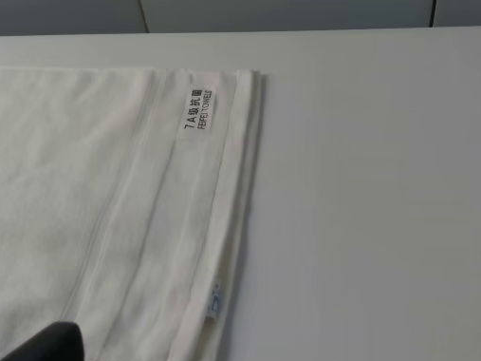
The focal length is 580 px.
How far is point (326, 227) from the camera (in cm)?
45.6
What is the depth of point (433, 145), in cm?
50.9
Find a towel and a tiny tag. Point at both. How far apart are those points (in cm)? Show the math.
Towel: pixel (118, 170), depth ≈ 50.0 cm
Tiny tag: pixel (195, 123), depth ≈ 53.6 cm
Offset across the image ≈ 7.6 cm
Depth offset = 53.6 − 50.0 = 3.6 cm
Total distance = √(offset across the image² + depth offset²) = √(7.6² + 3.6²) = 8.4 cm
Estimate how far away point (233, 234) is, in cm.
45.2
